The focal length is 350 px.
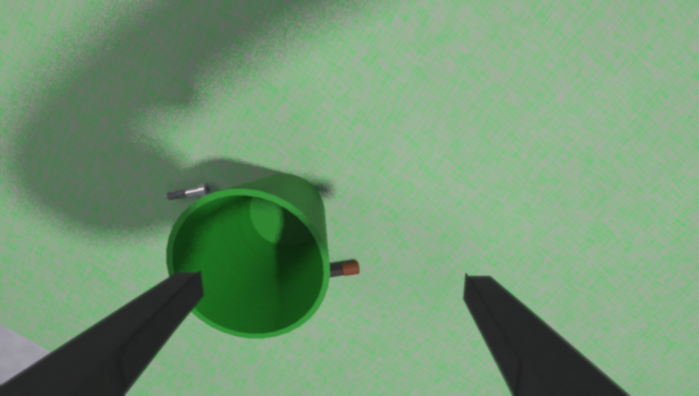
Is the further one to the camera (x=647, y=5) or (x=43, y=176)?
(x=43, y=176)

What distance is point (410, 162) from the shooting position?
24.0cm

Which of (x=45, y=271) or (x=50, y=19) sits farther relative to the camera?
(x=45, y=271)

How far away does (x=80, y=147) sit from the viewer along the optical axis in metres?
0.248

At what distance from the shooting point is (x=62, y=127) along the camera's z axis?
0.244m

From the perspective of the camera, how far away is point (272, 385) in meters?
0.299

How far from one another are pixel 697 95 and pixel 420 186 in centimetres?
17.9

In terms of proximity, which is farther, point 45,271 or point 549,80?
point 45,271

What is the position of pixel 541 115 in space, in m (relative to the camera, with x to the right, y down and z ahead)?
(0.124, -0.053, 0.228)

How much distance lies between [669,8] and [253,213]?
0.947 ft

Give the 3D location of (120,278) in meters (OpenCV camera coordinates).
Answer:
(-0.180, 0.063, 0.276)

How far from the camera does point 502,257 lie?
257 mm

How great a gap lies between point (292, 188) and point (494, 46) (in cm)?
15.2

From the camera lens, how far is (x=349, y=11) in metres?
0.216

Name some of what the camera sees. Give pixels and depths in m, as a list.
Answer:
- cup [255, 255]: 0.238 m
- bolt [189, 191]: 0.245 m

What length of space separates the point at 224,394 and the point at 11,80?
285 mm

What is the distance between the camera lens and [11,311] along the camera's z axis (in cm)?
29.0

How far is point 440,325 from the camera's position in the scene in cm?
27.5
